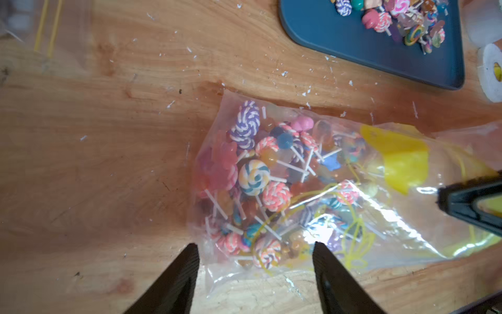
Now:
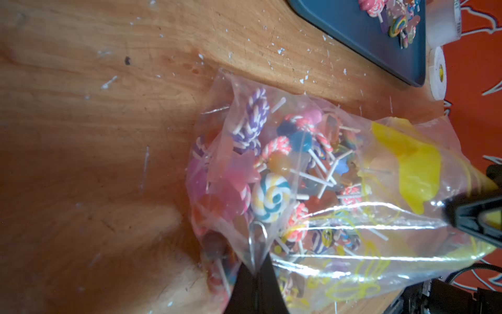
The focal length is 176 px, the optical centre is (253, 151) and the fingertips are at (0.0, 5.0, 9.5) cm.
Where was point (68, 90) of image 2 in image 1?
[151, 109]
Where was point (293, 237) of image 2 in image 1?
[274, 208]
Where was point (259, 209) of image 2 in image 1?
[244, 185]
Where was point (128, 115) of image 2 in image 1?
[179, 122]
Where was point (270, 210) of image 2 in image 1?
[253, 186]
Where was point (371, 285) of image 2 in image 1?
[357, 258]
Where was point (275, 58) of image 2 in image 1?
[279, 79]
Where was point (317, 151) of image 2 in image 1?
[299, 148]
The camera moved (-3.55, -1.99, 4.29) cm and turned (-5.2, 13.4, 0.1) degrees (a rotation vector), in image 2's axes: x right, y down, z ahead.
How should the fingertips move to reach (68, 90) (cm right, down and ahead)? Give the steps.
Same point in image 1: (151, 109)
Lens distortion: small, but non-square pixels can throw off triangulation
Depth by eye ≈ 8.0 cm
Right of the camera ≈ -8.5 cm
Down from the camera ≈ -2.6 cm
From the fingertips = (right, down, depth) − fingertips = (-8.5, -2.6, 8.0) − (0.0, 5.0, 9.5) = (-8.5, -7.6, -1.5) cm
Would the fingertips close on that exact spot? no
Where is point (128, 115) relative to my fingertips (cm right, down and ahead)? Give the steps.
Same point in image 1: (179, 122)
Lens distortion: small
With the camera's turn undone = (179, 122) rotated by (5.2, -13.4, -0.1) degrees = (122, 100)
Shift in y = 100 − 115 = -15 px
Pixels from centre = 100 − 151 = -51 px
Depth = (focal length × move down − pixels from centre × move ahead) ÷ shift = (176 × (-1.99) − (-51) × 4.29) ÷ (-15) = (-350.24 − (-218.79)) ÷ (-15) = -131.45 ÷ (-15) = 8.8 cm
Right of the camera = (x − centre x) × depth ÷ focal length = (128 − 253) × 8.8 ÷ 176 = -6.2 cm
Down from the camera = (y − centre y) × depth ÷ focal length = (115 − 151) × 8.8 ÷ 176 = -1.8 cm
From the fingertips = (right, down, depth) − fingertips = (-6.2, -1.8, 8.8) − (0.0, 5.0, 9.5) = (-6.2, -6.8, -0.7) cm
Would the fingertips close on that exact spot? no
